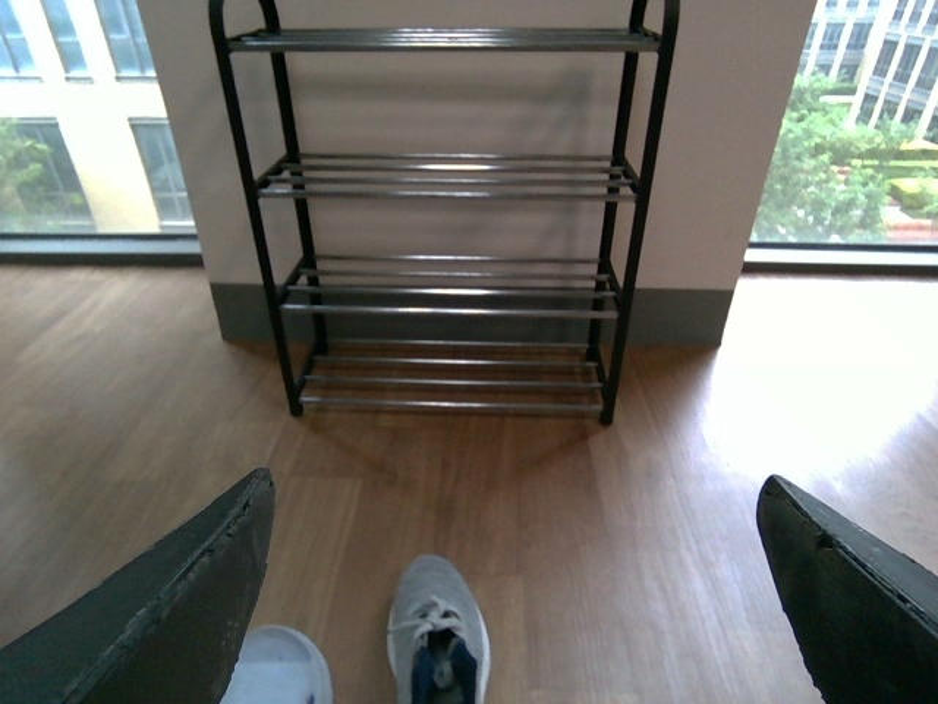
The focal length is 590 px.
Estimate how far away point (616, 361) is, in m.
0.867
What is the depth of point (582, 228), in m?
1.026
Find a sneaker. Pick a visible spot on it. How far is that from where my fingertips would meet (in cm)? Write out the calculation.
Where the fingertips would meet: pixel (515, 490), depth ≈ 10.0 cm
Sneaker: pixel (437, 637), depth ≈ 53.5 cm
Forward = object depth − fingertip depth = 53.5 − 10.0 = 43.5 cm
Right of the fingertips ≈ -3.7 cm
Down from the fingertips ≈ 23.4 cm
Straight-line distance = √(forward² + right² + down²) = √(43.5² + (-3.7)² + 23.4²) = 49.5 cm
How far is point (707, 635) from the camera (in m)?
0.624
